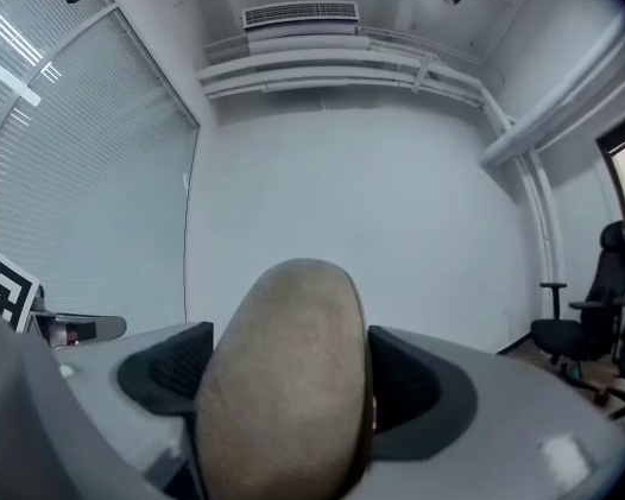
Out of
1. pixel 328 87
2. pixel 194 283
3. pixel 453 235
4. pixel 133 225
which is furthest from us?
pixel 328 87

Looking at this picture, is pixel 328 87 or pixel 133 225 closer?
pixel 133 225

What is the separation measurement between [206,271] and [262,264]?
0.452 meters

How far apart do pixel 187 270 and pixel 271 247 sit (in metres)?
0.601

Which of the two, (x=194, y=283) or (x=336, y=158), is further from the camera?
(x=336, y=158)

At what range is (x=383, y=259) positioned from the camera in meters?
1.303

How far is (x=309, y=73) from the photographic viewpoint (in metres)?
1.109

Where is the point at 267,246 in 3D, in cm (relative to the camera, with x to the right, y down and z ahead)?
(-32.4, -2.4, 127.9)

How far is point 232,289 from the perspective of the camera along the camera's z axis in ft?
4.036

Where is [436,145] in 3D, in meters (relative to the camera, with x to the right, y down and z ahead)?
(1.261, -1.002, 1.459)

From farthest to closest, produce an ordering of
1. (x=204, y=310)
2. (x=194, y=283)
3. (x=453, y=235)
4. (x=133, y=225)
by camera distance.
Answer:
(x=453, y=235) → (x=204, y=310) → (x=194, y=283) → (x=133, y=225)

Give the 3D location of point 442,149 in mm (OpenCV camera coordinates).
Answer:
(1325, -969, 1457)

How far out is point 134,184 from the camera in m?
0.578

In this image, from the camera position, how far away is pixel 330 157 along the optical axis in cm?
138.4

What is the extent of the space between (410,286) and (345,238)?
2.039ft

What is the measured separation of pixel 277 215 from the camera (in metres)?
1.308

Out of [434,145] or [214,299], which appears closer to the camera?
[214,299]

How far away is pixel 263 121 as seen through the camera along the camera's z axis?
1410 millimetres

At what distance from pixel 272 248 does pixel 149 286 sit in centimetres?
82.0

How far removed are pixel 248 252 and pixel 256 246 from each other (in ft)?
0.228

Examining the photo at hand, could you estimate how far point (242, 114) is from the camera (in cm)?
141.6

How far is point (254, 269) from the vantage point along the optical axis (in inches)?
49.44

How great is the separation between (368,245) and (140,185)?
1.461 m
